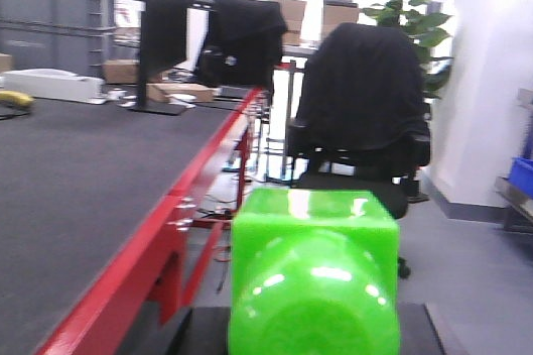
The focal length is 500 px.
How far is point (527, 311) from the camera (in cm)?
225.5
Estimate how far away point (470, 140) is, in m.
3.081
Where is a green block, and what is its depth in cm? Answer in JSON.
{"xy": [313, 336], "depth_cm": 8.4}
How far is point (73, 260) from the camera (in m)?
0.730
